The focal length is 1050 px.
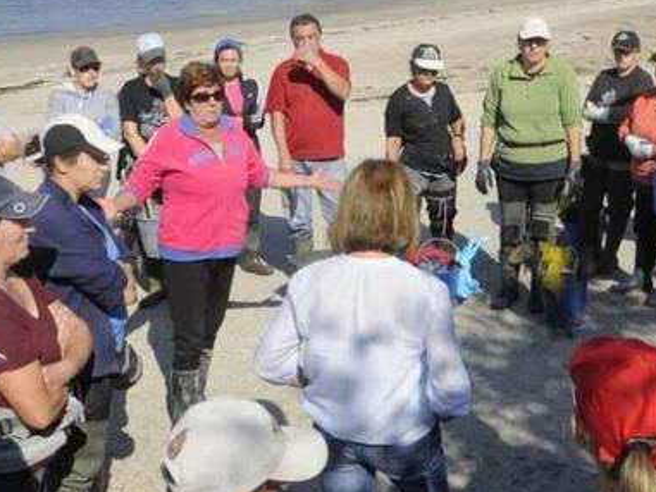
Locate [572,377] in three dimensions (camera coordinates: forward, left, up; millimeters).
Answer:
(2343, -544, -292)

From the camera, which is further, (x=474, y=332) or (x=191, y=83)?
(x=474, y=332)

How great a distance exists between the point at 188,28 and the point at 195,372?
29.8 m

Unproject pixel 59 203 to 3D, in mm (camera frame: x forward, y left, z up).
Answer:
(4287, 1089, 173)

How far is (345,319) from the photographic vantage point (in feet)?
11.3

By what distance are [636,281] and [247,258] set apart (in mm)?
2978

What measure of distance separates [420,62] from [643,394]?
17.2 feet

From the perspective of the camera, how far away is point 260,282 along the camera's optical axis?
811 cm

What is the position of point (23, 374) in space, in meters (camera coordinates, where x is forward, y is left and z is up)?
(3.47, 0.99, -0.42)

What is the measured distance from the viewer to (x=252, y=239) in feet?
27.6

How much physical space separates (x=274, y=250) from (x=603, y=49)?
47.0 ft

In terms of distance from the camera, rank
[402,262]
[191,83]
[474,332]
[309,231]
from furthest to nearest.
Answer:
[309,231] > [474,332] > [191,83] > [402,262]

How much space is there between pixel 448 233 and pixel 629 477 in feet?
18.7

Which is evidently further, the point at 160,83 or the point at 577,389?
the point at 160,83

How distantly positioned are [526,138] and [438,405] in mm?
3602

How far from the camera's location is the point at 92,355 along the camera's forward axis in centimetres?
410

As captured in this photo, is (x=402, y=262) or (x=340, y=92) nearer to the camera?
(x=402, y=262)

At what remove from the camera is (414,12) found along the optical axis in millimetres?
33496

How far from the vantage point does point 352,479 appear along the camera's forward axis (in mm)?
3576

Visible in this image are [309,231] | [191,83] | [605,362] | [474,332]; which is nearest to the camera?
[605,362]

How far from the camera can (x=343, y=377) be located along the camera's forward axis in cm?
347

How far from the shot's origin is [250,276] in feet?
27.1

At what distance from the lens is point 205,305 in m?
5.30
